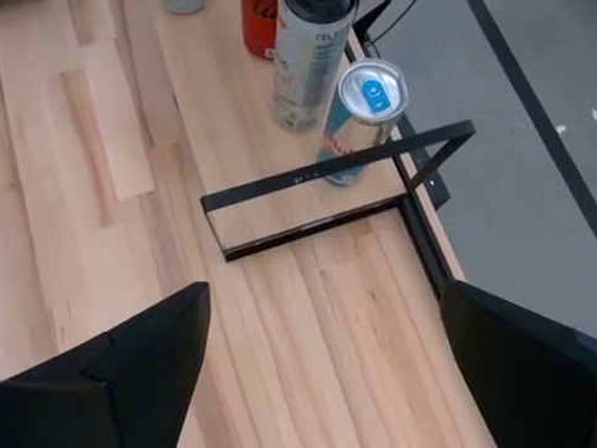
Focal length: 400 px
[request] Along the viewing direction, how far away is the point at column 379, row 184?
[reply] 0.42 m
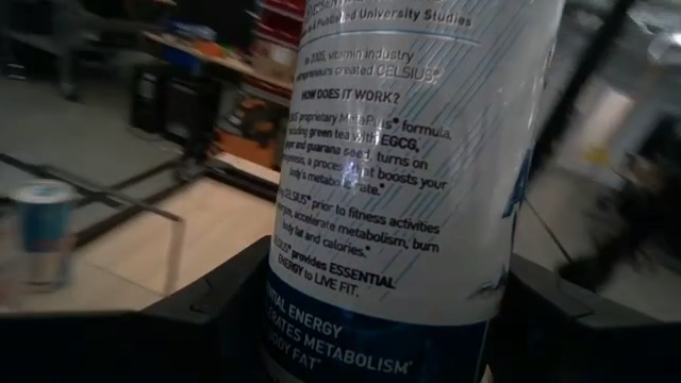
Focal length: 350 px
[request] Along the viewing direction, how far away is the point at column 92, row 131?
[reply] 2.68 m
